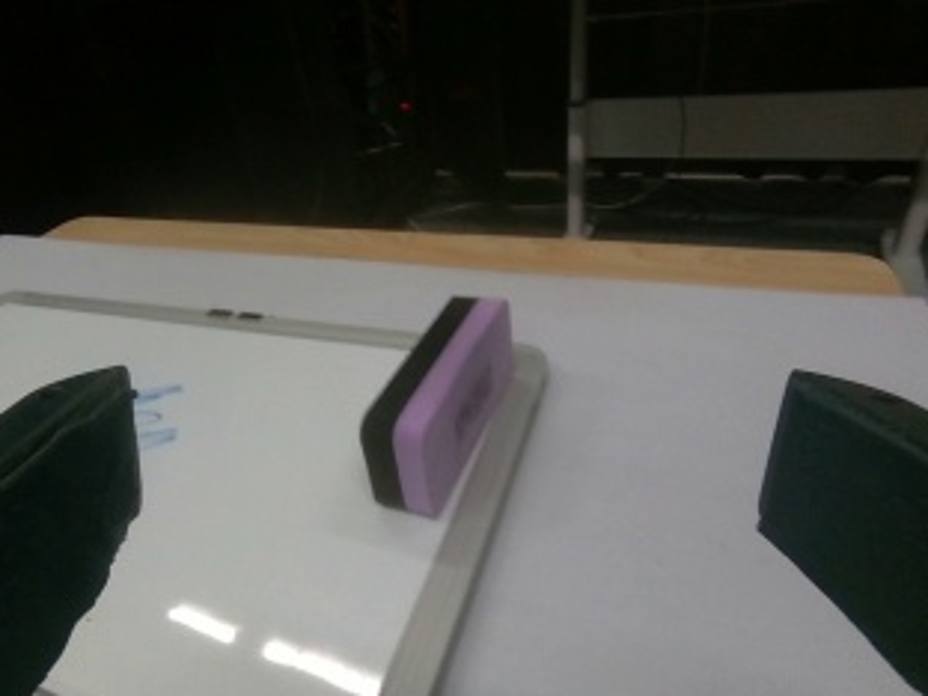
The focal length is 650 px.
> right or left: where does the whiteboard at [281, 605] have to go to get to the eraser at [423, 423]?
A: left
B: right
B
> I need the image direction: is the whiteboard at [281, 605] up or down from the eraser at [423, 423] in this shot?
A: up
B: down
B
